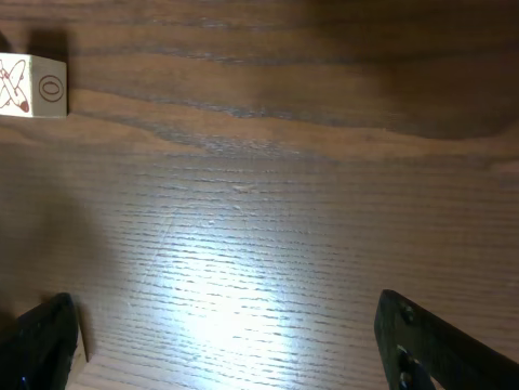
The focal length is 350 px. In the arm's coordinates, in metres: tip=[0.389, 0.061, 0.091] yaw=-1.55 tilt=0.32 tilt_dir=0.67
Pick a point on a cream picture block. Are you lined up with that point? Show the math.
Cream picture block: pixel (24, 77)
Spot straight below the gripper: (256, 225)
Error right in the picture ≈ -0.112 m
Error up in the picture ≈ 0.076 m
Picture right, in the arm's axes = (cos(yaw), sin(yaw)) = (cos(-1.55), sin(-1.55)) = (0.021, -1.000)
Picture up, in the arm's axes = (-sin(yaw), cos(yaw)) = (1.000, 0.021)
Move = error right * picture right + error up * picture up = -0.112 * (0.021, -1.000) + 0.076 * (1.000, 0.021) = (0.074, 0.114) m
Target = tip + move = (0.389, 0.061) + (0.074, 0.114) = (0.463, 0.175) m
Length of the move = sqrt(0.074^2 + 0.114^2) = 0.136 m
Lined up (within 0.02 m)? 0.136 >= 0.02, so no
